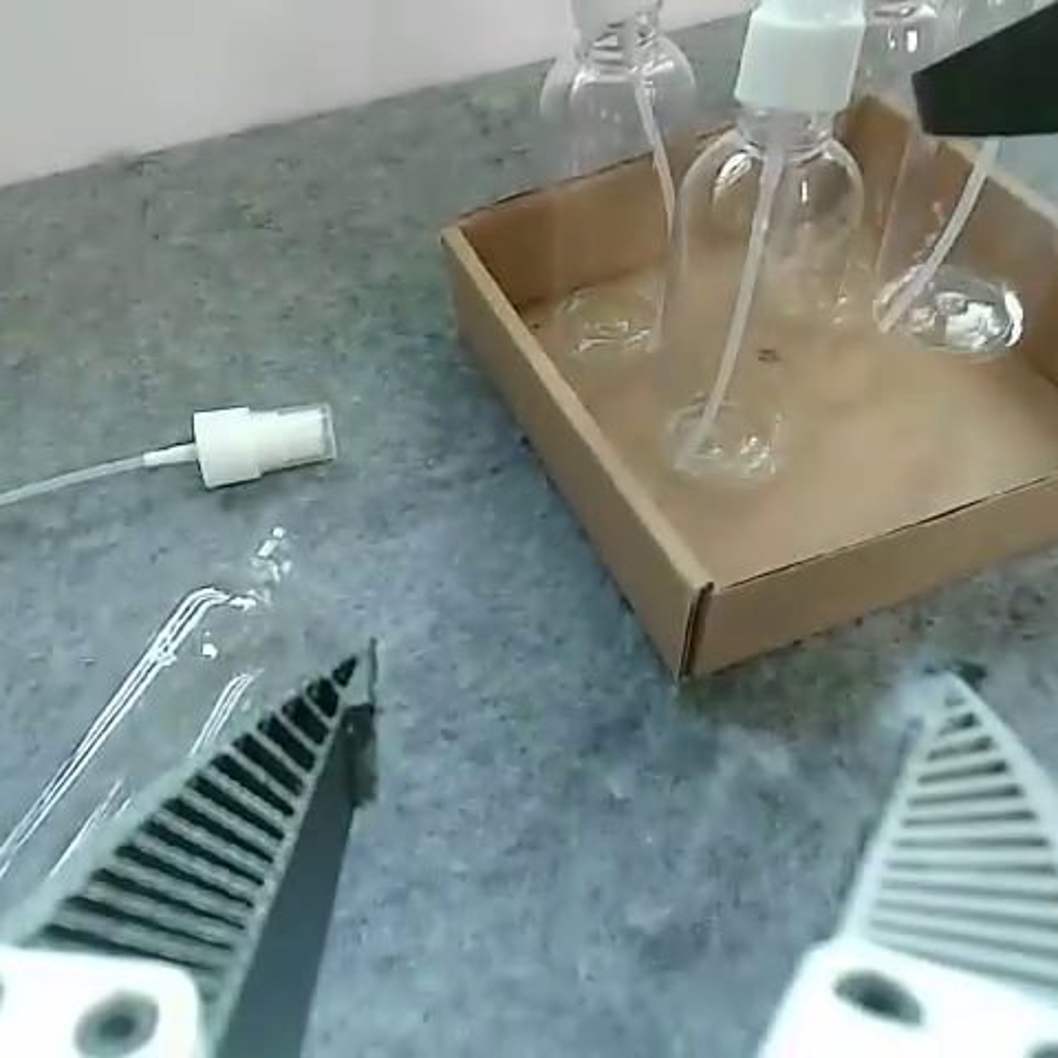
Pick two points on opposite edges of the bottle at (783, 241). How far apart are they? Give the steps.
Real size: about 4.1 cm
Edges: (674, 223), (848, 252)
Apparent size = sqrt((848 - 674)^2 + (252 - 223)^2) = 176 px
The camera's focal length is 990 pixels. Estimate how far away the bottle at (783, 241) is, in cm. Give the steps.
Depth = focal length * real size / apparent size = 990 * 4.1 / 176 = 23.1 cm
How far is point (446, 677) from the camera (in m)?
0.255
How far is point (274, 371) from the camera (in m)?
0.333
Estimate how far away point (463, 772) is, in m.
0.239
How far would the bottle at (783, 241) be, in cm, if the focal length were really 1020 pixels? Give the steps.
Depth = focal length * real size / apparent size = 1020 * 4.1 / 176 = 23.8 cm
